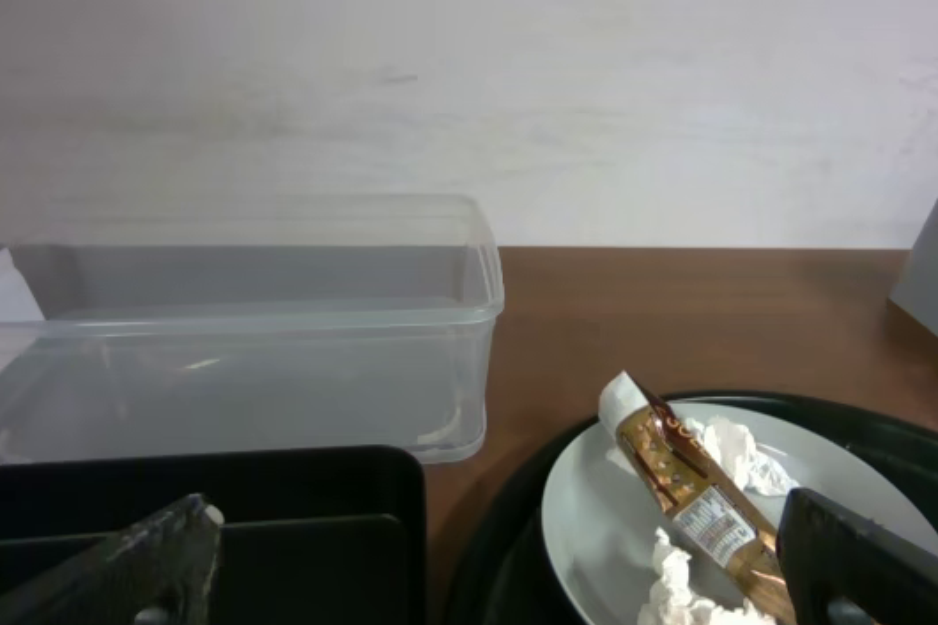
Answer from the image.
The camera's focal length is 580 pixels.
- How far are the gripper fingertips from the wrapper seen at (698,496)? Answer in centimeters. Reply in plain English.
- It's 20.4 centimeters.
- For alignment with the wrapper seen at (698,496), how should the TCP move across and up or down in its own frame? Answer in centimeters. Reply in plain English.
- The sideways and vertical offset from the gripper's axis to the wrapper seen at (698,496) is 9.2 centimeters right and 12.1 centimeters down.
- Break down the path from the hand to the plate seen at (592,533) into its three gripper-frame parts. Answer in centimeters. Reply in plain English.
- Travel 4.6 centimeters right, 15.5 centimeters down and 14.5 centimeters forward.
